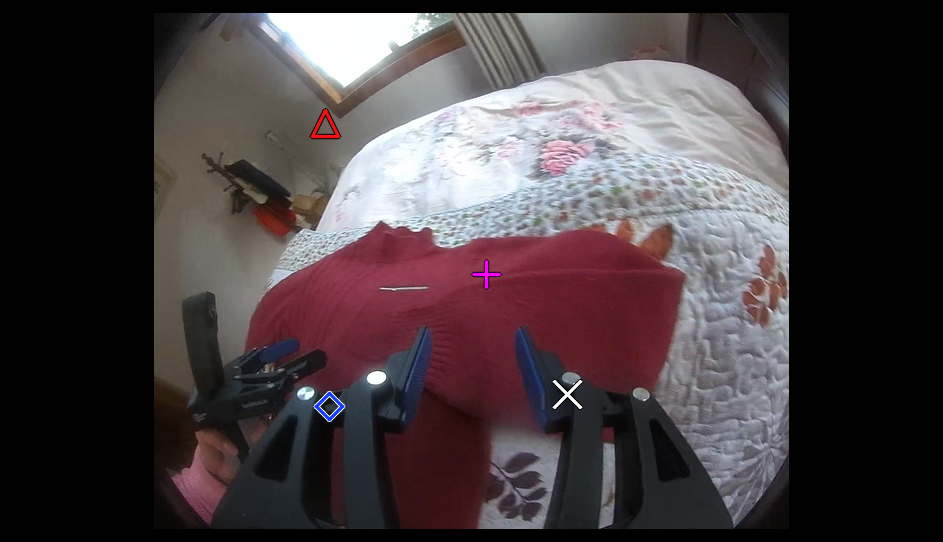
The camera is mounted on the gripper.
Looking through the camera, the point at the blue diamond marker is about 64 millimeters away.
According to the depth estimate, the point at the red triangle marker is 1689 millimeters from the camera.
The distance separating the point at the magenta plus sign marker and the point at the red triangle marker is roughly 2508 millimeters.
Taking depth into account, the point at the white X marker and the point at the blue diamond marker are 82 millimeters apart.
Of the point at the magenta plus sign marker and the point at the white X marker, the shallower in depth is the point at the white X marker.
